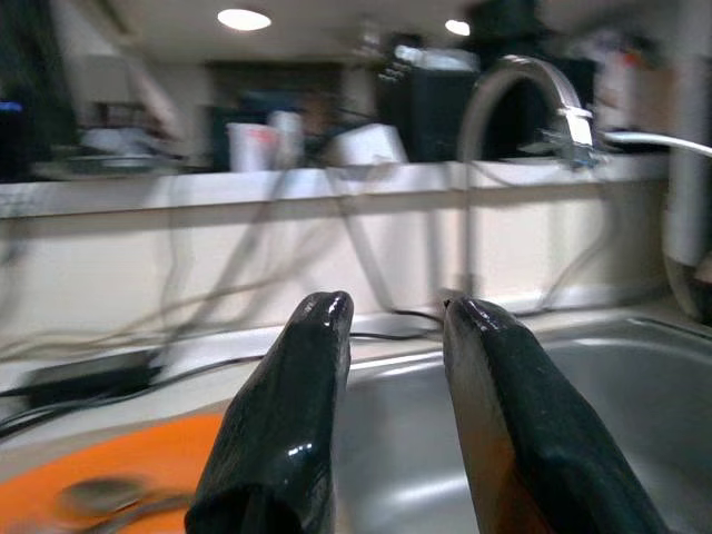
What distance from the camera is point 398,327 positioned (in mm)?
624

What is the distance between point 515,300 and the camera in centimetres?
67.5

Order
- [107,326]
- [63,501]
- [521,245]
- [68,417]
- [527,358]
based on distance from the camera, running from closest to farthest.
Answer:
[527,358] → [63,501] → [68,417] → [107,326] → [521,245]

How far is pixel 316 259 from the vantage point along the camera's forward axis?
1.955ft

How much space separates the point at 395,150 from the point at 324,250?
0.157m

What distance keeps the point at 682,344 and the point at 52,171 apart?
75.3cm

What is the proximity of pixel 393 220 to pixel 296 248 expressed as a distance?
0.136 m

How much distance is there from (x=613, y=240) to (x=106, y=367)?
729 millimetres

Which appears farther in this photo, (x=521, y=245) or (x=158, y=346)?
(x=521, y=245)

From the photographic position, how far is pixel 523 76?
0.445 meters

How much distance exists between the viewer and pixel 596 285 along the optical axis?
0.714 metres

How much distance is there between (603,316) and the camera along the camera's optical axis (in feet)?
2.160

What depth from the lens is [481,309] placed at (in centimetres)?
8.7

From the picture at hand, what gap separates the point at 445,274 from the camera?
647 millimetres

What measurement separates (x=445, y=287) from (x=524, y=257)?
13.2cm

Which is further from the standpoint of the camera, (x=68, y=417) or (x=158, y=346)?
(x=158, y=346)

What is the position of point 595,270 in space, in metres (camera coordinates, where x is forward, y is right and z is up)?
(0.709, 0.369, 0.000)

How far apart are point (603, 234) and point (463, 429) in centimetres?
71.6

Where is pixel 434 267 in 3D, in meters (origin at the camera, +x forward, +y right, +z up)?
(0.641, 0.104, 0.004)

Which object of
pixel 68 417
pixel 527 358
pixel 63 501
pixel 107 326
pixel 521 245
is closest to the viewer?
pixel 527 358

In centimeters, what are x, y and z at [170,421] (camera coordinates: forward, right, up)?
(41.1, -17.4, -13.7)

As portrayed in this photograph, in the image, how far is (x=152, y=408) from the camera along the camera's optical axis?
0.473m

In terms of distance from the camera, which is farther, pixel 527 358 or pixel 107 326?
pixel 107 326
